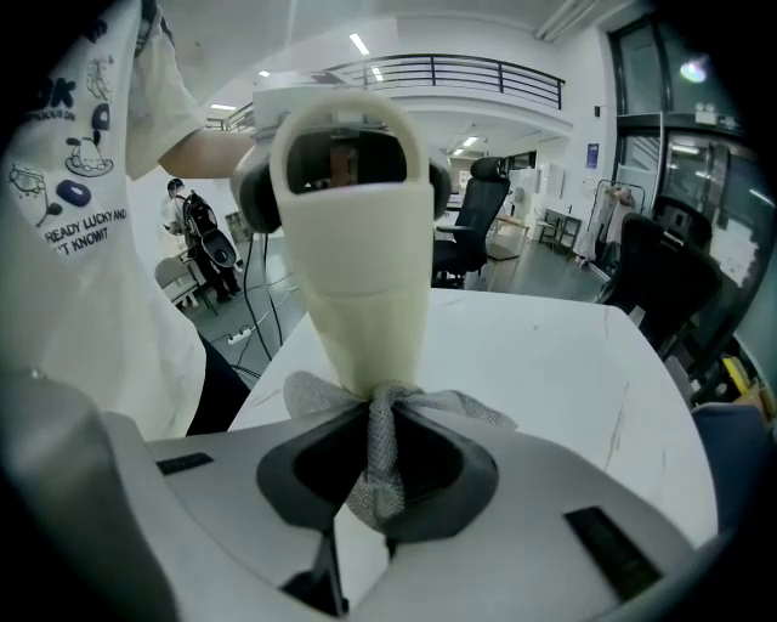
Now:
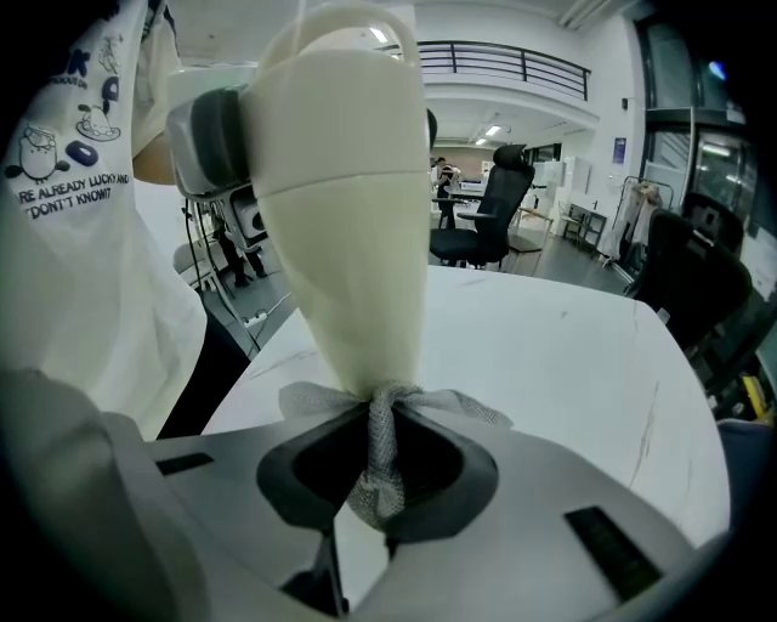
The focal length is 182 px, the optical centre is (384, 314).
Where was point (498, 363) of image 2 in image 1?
[480, 375]
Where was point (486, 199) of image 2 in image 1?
[464, 211]
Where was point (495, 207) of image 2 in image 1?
[473, 218]
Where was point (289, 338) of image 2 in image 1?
[287, 363]
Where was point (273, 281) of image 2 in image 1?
[255, 296]
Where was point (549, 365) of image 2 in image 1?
[525, 373]
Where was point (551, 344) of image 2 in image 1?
[527, 354]
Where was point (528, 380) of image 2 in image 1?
[507, 389]
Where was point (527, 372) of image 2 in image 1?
[506, 381]
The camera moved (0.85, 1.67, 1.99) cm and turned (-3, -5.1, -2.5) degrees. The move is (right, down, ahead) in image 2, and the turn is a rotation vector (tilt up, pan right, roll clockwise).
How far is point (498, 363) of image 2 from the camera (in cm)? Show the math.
In image 1: (480, 375)
Lens distortion: too large to triangulate
Depth ≈ 17.3 cm
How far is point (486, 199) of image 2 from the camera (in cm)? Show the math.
In image 1: (464, 211)
Lens distortion: too large to triangulate
Depth ≈ 114.1 cm
